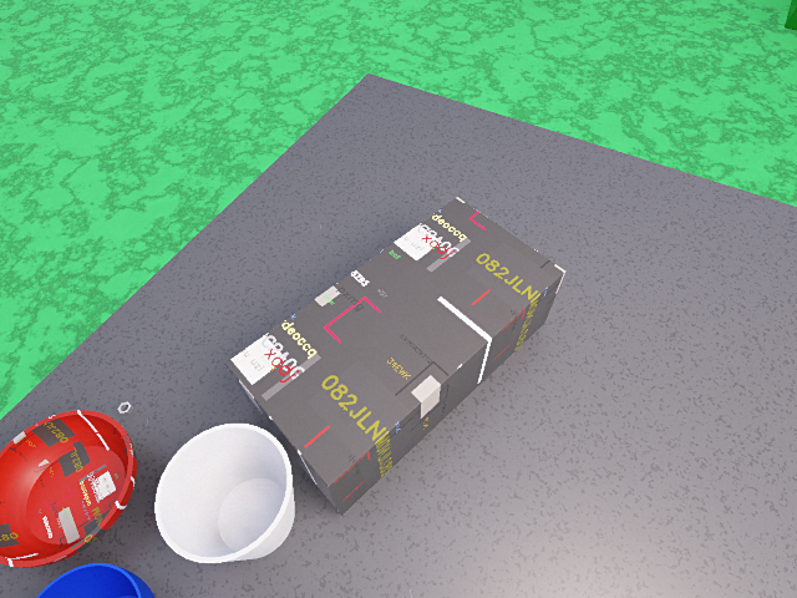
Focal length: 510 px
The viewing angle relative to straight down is 35°.
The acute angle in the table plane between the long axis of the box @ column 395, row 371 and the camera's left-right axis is 43°.
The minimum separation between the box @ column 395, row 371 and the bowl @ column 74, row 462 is 8.7cm.
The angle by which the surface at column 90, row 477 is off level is 0°.
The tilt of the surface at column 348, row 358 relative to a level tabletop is 0°.
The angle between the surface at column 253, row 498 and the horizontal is 0°.
